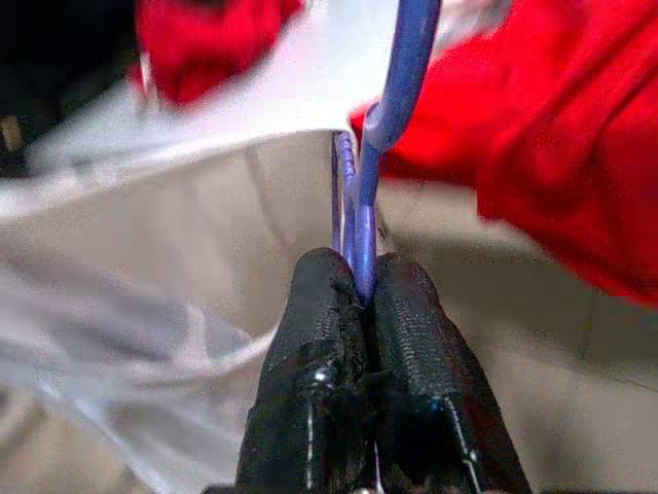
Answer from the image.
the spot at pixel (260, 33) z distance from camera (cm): 62
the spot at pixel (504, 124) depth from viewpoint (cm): 22
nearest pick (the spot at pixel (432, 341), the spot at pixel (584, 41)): spot at pixel (432, 341)
